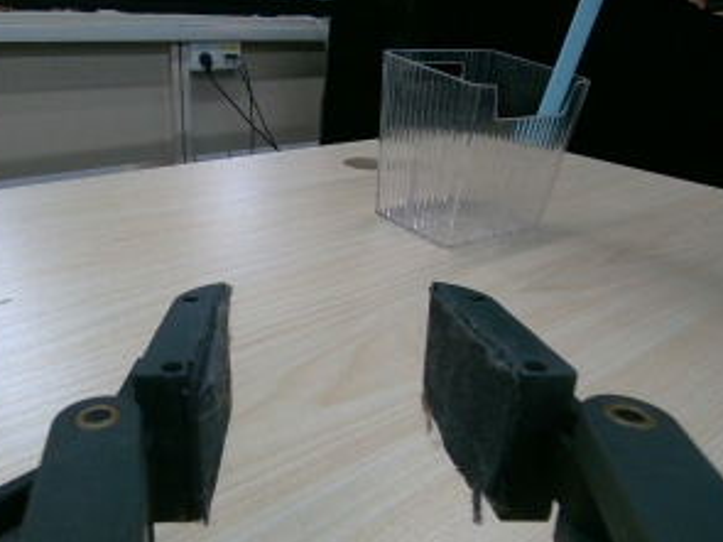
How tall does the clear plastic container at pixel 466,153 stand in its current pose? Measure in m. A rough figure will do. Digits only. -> 0.11
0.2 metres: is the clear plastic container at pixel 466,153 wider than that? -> Nope.
